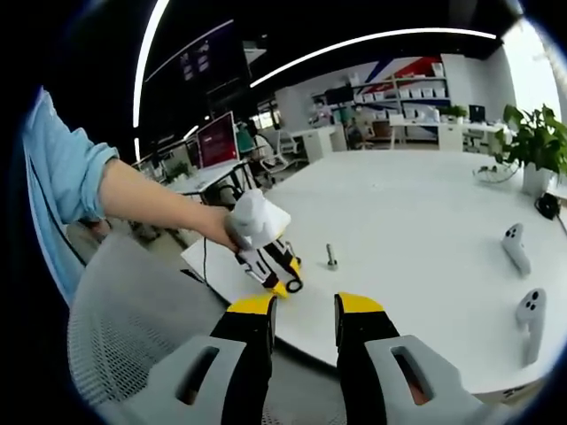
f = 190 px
| more distant: the point at (299, 312) or the point at (415, 81) | The point at (415, 81) |
| Euclidean distance the point at (394, 247) to the point at (415, 81) | 624.6 centimeters |
| the point at (403, 240) depth from viewpoint | 36.9 centimeters |
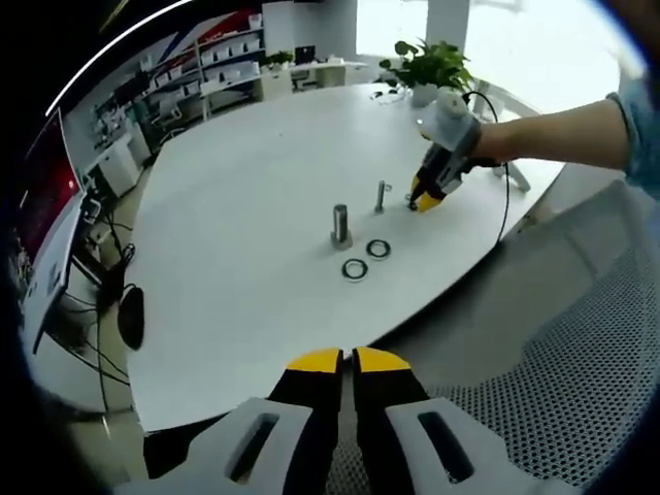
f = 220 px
| more distant: the point at (254, 328) or the point at (172, 270) | The point at (172, 270) |
| Euclidean distance the point at (276, 260) to the point at (172, 339) | 21.3 centimeters |
| the point at (172, 339) depth from viewpoint | 23.0 centimeters |
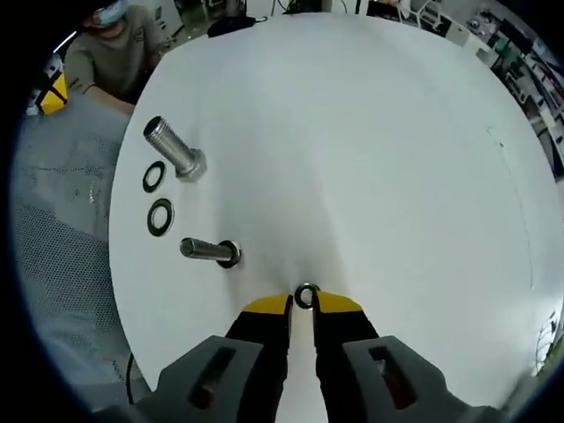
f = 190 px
| more distant: the point at (239, 222) or the point at (255, 49) | The point at (255, 49) |
| Euclidean distance the point at (421, 140) to the point at (239, 222) | 19.3 centimeters |
| the point at (421, 140) depth from viewpoint | 14.6 centimeters |
